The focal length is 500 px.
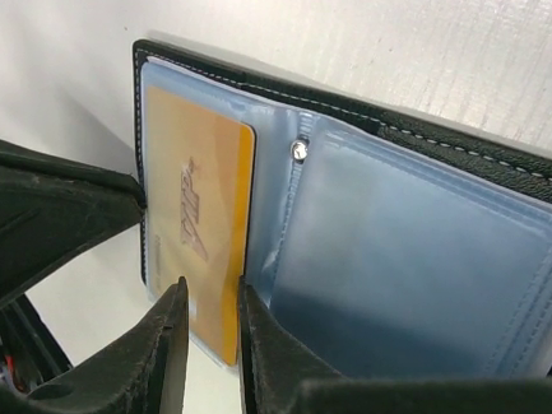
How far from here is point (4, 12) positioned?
26.8cm

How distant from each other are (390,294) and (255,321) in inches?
1.27

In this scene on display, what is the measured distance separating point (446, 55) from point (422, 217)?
3.3 cm

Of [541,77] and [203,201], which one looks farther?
[203,201]

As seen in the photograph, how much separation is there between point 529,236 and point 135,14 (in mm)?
148

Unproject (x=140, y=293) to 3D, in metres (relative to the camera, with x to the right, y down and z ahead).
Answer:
(-0.063, 0.040, 0.227)

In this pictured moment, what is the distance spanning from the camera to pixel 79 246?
179 millimetres

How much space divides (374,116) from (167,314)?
0.214 feet

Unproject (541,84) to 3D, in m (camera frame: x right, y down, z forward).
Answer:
(0.047, -0.022, 0.094)

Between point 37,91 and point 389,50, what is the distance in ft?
0.701

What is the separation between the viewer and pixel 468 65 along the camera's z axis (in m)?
0.102

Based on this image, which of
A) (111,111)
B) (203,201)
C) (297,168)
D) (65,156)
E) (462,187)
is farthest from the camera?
(65,156)

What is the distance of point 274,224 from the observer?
141mm

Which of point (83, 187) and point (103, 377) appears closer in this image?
point (103, 377)

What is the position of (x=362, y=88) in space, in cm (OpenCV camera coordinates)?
(2.0, -2.8, 12.0)

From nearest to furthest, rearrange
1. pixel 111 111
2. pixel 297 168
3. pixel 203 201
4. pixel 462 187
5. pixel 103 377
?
pixel 103 377 → pixel 462 187 → pixel 297 168 → pixel 203 201 → pixel 111 111

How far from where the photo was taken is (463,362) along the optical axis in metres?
0.107

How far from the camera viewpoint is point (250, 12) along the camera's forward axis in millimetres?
140

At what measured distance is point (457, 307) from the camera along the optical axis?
4.16 inches

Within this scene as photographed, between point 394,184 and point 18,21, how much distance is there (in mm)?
236

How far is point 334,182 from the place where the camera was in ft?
0.398

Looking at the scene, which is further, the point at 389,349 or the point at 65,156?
the point at 65,156

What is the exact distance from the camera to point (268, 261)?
0.146 metres
